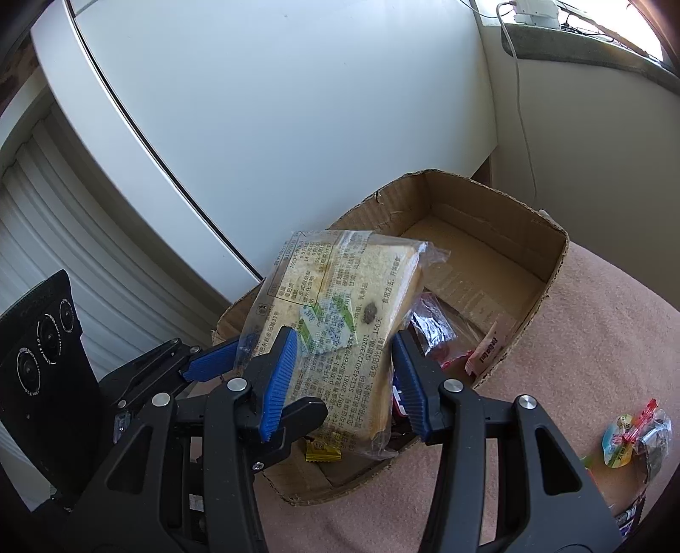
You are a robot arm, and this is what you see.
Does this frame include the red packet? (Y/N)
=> Y
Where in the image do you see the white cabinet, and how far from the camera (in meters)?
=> <276, 106>, 0.205 m
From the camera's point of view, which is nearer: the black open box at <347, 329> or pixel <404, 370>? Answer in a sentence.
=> This photo doesn't show any black open box.
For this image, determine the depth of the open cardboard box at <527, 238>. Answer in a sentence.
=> The distance between the lens and the open cardboard box at <527, 238> is 0.176 m.
